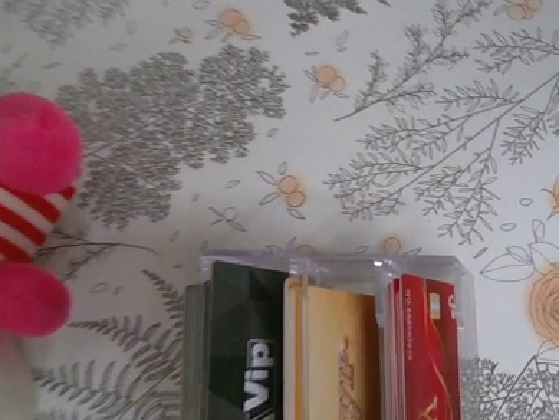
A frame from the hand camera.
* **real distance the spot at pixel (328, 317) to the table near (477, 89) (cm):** 15.1
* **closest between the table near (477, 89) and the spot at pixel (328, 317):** spot at pixel (328, 317)
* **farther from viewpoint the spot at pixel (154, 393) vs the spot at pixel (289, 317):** spot at pixel (154, 393)
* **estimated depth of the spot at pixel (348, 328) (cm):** 22.0
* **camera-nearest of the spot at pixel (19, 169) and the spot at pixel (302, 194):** spot at pixel (19, 169)
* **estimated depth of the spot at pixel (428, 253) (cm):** 26.7
